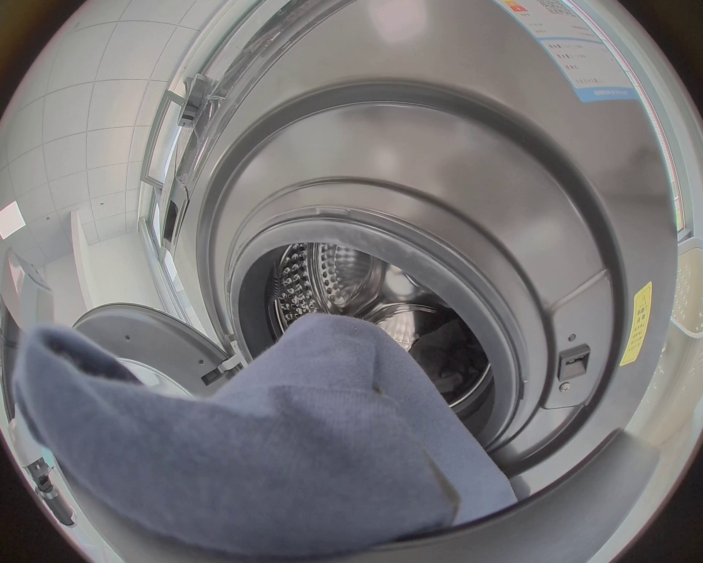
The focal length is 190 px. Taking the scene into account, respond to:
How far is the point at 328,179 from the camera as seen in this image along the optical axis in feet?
0.342

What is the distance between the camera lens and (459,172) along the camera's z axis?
0.073 metres

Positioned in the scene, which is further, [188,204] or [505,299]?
[188,204]

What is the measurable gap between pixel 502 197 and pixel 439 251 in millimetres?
40

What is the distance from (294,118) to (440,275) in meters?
0.128

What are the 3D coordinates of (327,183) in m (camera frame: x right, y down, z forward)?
(-0.015, -0.058, 0.106)

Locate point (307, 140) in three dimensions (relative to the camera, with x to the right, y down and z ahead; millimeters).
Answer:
(-27, -85, 97)

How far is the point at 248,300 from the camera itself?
8.30 inches

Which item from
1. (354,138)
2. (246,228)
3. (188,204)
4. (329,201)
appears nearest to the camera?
(354,138)

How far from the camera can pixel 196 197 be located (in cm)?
16.7

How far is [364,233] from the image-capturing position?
10.3 cm

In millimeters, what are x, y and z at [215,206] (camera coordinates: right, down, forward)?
(-140, -76, 161)

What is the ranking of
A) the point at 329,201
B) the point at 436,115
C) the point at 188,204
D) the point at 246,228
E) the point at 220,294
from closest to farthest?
1. the point at 436,115
2. the point at 329,201
3. the point at 246,228
4. the point at 188,204
5. the point at 220,294

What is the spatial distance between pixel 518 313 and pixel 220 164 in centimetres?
24.6

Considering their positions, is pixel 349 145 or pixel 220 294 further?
pixel 220 294

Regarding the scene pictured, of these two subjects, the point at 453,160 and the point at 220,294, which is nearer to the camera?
the point at 453,160

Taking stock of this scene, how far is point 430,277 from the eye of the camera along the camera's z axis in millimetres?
96

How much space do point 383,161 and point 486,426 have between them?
202 millimetres

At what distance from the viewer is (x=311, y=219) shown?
0.384ft

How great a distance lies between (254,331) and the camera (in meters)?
0.239

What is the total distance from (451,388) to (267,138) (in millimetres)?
366

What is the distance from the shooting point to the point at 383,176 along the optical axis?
0.296 feet

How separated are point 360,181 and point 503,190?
71 mm
